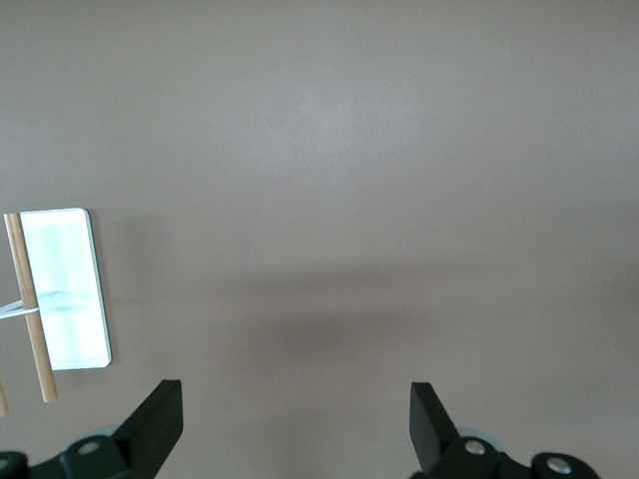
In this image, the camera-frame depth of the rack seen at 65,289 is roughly 56.3 cm.
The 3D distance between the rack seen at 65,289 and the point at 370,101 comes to 51.4 cm.
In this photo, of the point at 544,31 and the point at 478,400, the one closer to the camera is the point at 544,31.
